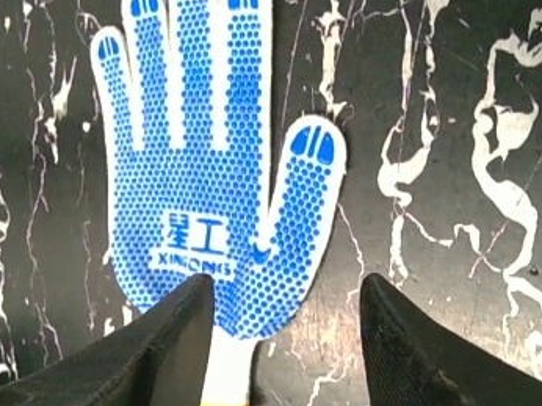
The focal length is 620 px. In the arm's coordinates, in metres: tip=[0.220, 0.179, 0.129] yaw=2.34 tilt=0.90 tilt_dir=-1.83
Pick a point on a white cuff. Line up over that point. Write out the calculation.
White cuff: at (227, 372)
Spot straight below the gripper: (447, 226)
Error right in the picture: about -0.107 m
Error up in the picture: about -0.083 m
Picture right, in the arm's axes = (cos(yaw), sin(yaw)) = (cos(2.34), sin(2.34)) = (-0.696, 0.718)
Picture up, in the arm's axes = (-sin(yaw), cos(yaw)) = (-0.718, -0.696)
Move = error right * picture right + error up * picture up = -0.107 * (-0.696, 0.718) + (-0.083) * (-0.718, -0.696) = (0.134, -0.019) m
New position = tip + move = (0.220, 0.179) + (0.134, -0.019) = (0.354, 0.160) m
Distance to move = sqrt(0.134^2 + (-0.019)^2) = 0.135 m
Lined up to begin with (within 0.02 m)? 0.135 >= 0.02, so no
